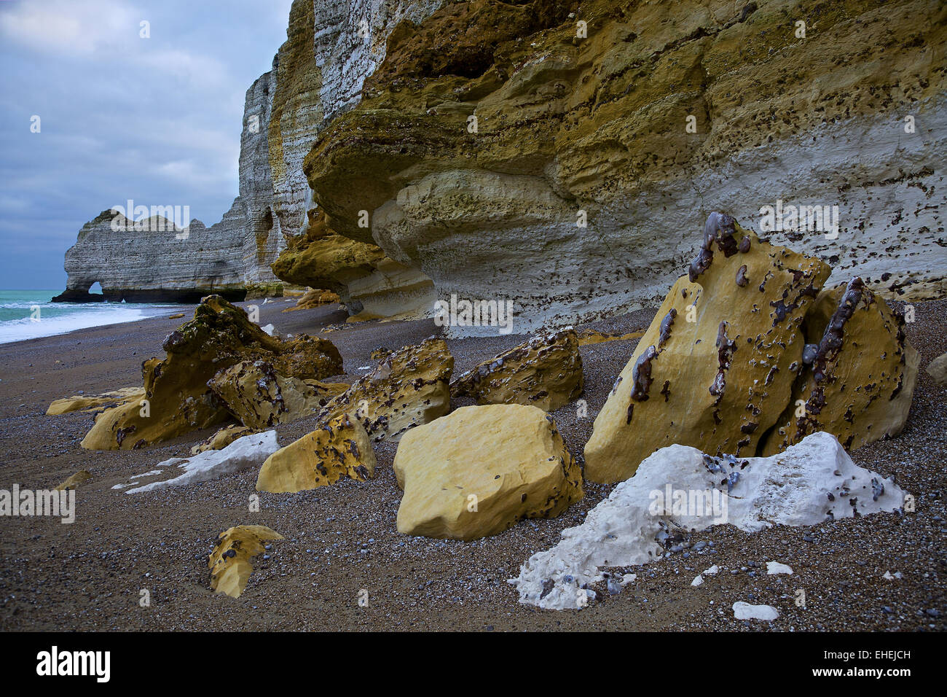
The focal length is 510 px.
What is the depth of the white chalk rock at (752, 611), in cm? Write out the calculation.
Opposite edges: (733, 610), (777, 612)
True size ≈ 14.4 cm
Size in pixels = √((777 − 733)² + (612 − 610)²) = 44 px
Depth = focal length × true size / size in pixels = 510 × 14.4 / 44 = 166.9 cm
